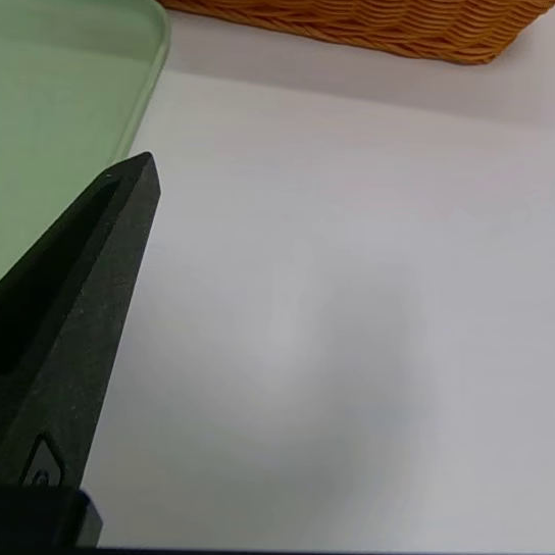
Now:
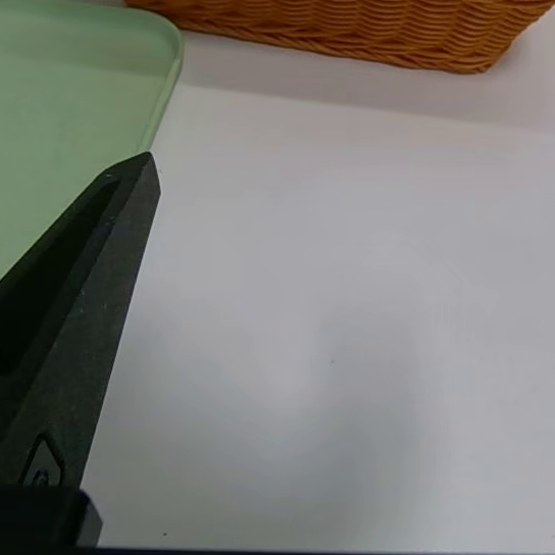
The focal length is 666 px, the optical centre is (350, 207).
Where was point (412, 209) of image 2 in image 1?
[409, 212]
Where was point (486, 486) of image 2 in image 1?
[478, 515]
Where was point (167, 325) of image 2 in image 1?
[148, 337]
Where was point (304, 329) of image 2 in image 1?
[292, 342]
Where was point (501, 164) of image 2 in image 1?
[503, 165]
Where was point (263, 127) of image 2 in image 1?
[254, 119]
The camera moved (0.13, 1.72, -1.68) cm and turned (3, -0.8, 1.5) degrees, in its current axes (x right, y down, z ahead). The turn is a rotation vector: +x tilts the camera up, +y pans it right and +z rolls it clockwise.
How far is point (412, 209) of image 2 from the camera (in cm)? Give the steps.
Same point in image 1: (409, 212)
Lens distortion: small
Corrected for the turn = (409, 212) rotated by (-3, 0.8, -1.5) degrees = (419, 245)
Disparity in y = 245 - 209 = 36 px
Pixels from centre = 245 - 207 = 38 px
Depth = (focal length * move down - pixels from centre * move ahead) / disparity = (666 * 1.72 - 38 * (-1.68)) / 36 = (1145.52 - (-63.84)) / 36 = 1209.36 / 36 = 33.6 cm
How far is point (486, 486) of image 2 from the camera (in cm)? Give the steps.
Same point in image 1: (478, 515)
Lens distortion: small
Corrected for the turn = (478, 515) rotated by (-3, 0.8, -1.5) degrees = (500, 556)
Disparity in y = 556 - 486 = 70 px
Pixels from centre = 556 - 207 = 349 px
Depth = (focal length * move down - pixels from centre * move ahead) / disparity = (666 * 1.72 - 349 * (-1.68)) / 70 = (1145.52 - (-586.32)) / 70 = 1731.84 / 70 = 24.7 cm
